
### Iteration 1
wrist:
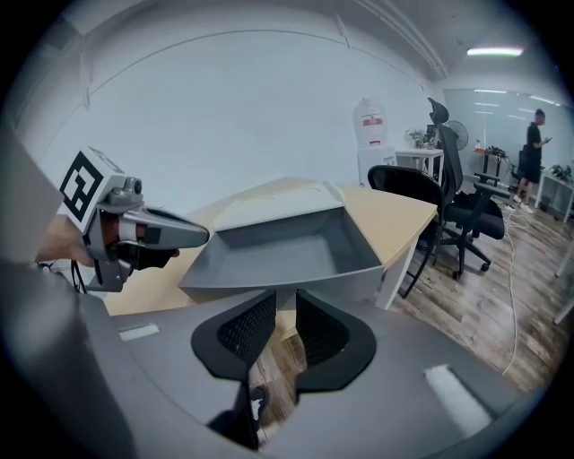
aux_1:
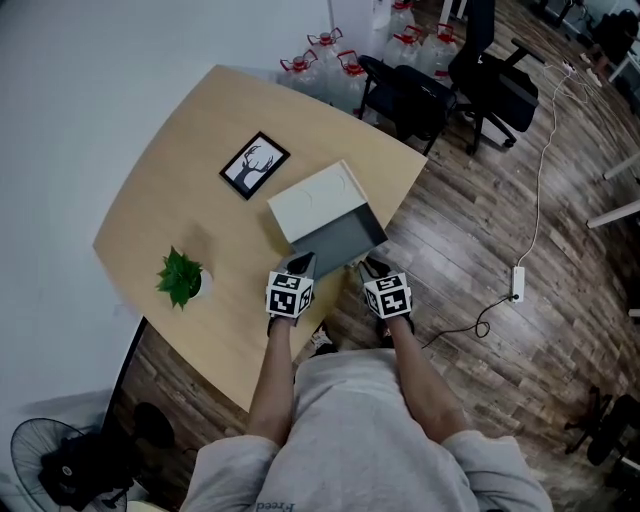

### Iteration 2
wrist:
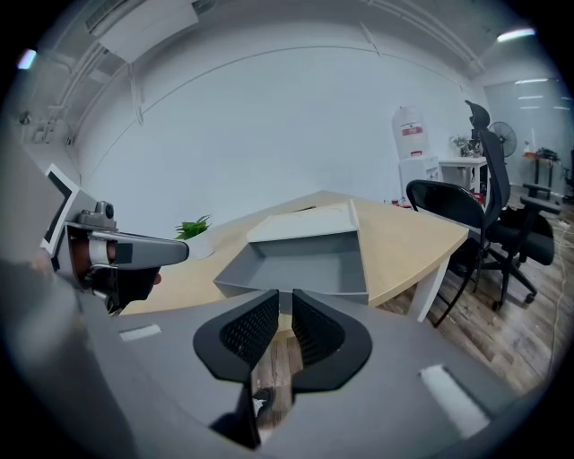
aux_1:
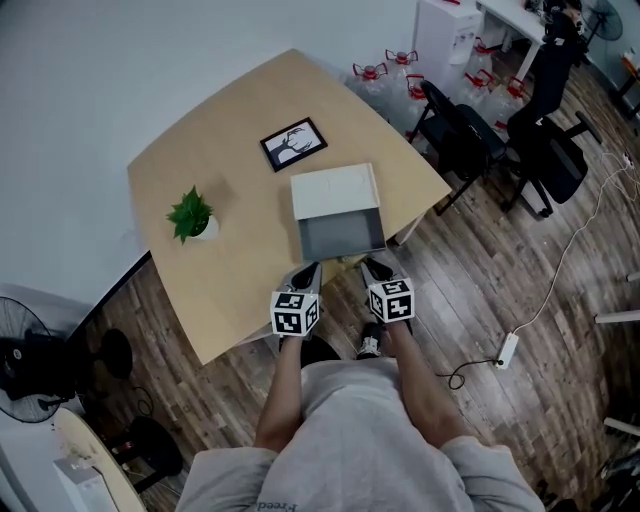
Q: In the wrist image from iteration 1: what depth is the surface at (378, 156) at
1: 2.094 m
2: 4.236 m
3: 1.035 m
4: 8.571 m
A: 3
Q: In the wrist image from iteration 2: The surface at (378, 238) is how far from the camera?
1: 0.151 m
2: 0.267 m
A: 2
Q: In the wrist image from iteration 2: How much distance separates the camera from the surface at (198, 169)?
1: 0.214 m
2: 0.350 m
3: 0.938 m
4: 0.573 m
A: 3
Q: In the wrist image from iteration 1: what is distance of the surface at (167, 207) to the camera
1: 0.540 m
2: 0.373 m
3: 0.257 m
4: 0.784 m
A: 4
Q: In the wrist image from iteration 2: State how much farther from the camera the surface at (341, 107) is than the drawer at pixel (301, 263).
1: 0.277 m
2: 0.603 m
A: 2
